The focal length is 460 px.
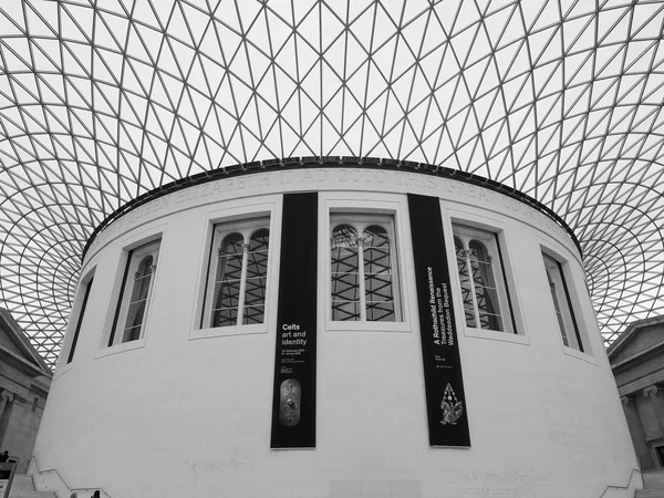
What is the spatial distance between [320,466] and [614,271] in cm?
4062

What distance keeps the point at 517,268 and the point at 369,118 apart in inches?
475

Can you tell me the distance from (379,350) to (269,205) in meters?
8.23

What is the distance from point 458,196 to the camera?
2180 centimetres

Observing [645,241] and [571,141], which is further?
[645,241]

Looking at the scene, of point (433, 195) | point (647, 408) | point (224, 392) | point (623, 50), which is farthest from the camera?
point (647, 408)

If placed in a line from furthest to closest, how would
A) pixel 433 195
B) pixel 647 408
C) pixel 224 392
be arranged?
pixel 647 408 > pixel 433 195 > pixel 224 392

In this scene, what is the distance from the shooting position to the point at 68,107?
93.3 feet

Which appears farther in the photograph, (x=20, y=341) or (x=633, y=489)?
(x=20, y=341)

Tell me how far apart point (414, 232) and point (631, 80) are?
18159 millimetres

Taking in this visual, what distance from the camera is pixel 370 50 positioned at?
24.5m

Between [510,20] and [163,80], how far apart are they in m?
18.9

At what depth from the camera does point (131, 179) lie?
3191 centimetres

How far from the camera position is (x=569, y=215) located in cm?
3600

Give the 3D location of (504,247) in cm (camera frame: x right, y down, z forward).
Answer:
(810, -8, 2169)

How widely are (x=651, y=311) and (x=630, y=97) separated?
27.9 m

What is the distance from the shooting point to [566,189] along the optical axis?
33.5 metres

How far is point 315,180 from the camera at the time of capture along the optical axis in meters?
21.1

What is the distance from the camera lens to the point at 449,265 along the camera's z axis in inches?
776

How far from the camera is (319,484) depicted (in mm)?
15156

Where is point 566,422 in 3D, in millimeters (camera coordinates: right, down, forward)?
(9197, 6805, 18094)

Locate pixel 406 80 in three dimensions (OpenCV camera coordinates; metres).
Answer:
(4.16, -9.40, 25.64)

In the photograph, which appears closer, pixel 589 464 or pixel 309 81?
pixel 589 464
